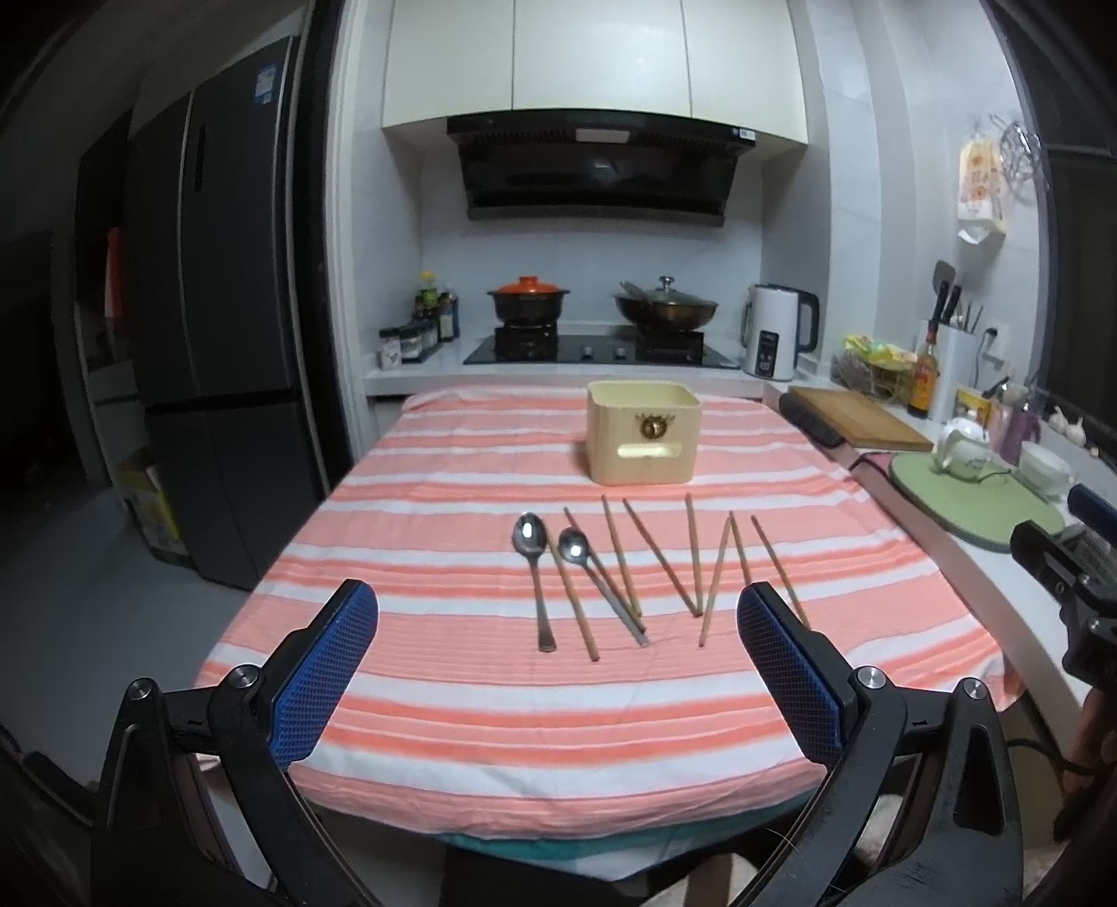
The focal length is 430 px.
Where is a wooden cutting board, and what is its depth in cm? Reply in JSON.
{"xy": [855, 417], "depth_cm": 70.7}
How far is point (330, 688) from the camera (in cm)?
7.8
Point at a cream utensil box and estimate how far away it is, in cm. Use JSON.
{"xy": [641, 426], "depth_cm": 60.2}
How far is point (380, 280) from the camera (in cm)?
108.8
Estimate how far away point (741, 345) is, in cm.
144.5
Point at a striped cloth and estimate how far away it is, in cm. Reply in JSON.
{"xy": [459, 728], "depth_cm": 28.4}
